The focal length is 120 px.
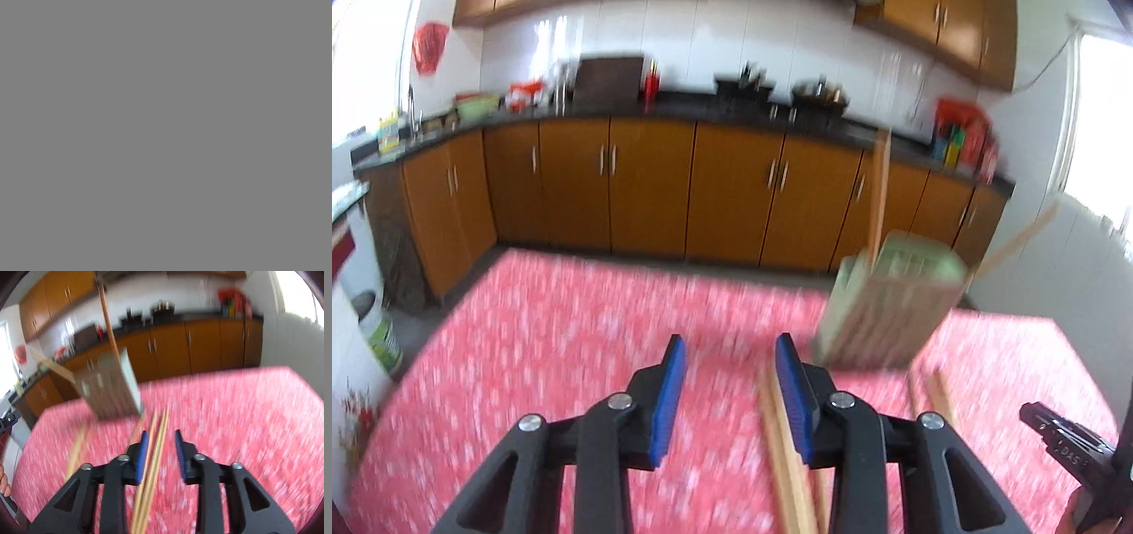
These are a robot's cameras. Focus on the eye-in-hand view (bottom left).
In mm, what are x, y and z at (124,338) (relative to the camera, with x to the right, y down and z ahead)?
(-383, -666, 1131)

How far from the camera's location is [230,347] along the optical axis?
124.9cm

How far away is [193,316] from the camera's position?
130.1 centimetres

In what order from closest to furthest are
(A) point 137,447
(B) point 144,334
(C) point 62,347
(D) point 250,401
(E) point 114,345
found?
(A) point 137,447 → (E) point 114,345 → (D) point 250,401 → (B) point 144,334 → (C) point 62,347

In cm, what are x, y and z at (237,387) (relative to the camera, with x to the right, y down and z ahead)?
(22.4, -4.4, 31.6)

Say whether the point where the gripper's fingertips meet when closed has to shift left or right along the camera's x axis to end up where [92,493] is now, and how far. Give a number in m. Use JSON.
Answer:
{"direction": "left", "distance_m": 0.042}

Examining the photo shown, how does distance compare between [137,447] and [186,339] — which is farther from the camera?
[186,339]

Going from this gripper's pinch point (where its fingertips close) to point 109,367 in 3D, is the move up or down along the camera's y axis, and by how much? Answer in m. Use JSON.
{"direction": "up", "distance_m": 0.097}

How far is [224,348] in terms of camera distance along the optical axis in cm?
126.2

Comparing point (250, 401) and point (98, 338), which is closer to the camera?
point (250, 401)

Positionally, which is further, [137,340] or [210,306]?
[210,306]

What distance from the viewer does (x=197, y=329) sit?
3.704 ft

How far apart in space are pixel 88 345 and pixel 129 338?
0.61 metres

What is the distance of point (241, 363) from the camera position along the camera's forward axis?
54.40 inches

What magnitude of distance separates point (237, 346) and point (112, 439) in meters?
1.64

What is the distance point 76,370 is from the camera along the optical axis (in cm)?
126.6

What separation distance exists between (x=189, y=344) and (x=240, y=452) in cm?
129.1

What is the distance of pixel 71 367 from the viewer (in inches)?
48.40

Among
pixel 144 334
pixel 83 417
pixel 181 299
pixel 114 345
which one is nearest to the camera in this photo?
pixel 114 345

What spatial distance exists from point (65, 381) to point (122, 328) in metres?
1.10

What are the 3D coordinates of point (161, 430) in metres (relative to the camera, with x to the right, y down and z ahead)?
(0.000, 0.058, 0.253)

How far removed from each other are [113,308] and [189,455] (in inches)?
77.51

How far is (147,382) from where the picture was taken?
4.905ft

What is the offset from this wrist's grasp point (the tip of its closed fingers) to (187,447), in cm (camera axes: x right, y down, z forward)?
(1.9, -0.1, -3.8)

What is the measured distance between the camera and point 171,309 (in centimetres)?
113.8

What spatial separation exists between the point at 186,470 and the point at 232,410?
23.8 cm

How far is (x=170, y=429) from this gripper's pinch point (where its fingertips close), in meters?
0.13
